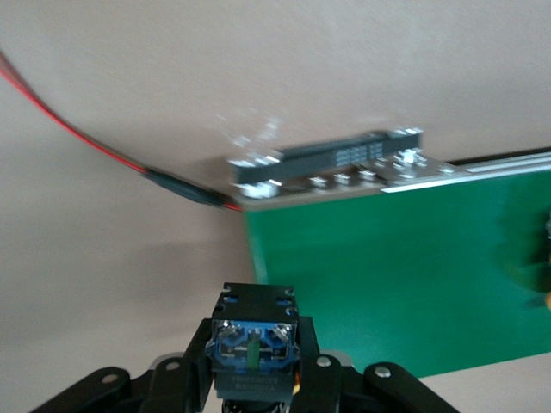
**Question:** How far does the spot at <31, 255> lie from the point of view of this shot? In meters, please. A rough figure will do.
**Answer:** 0.24 meters

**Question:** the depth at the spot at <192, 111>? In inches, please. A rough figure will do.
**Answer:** 9 inches

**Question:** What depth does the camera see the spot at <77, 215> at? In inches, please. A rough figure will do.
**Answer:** 9 inches

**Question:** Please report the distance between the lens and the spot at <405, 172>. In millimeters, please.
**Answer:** 207 millimeters

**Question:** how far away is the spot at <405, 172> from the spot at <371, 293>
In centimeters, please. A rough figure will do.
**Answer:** 8 centimeters

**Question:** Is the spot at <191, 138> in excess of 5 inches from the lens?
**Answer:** Yes

